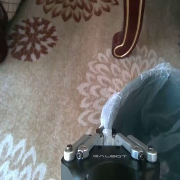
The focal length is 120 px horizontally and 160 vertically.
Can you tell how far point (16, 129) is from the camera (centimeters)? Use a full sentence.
Looking through the camera, point (16, 129) is about 48.2 centimeters away.
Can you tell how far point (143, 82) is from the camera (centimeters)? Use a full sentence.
Looking through the camera, point (143, 82) is about 20.8 centimeters away.
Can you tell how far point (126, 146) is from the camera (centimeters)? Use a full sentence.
Looking through the camera, point (126, 146) is about 14.4 centimeters away.
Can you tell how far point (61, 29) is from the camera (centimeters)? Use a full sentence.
Looking through the camera, point (61, 29) is about 72.9 centimeters away.
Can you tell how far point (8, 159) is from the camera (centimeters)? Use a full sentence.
Looking through the camera, point (8, 159) is about 44.6 centimeters away.
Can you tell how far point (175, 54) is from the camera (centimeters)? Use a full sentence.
Looking through the camera, point (175, 54) is about 58.4 centimeters away.
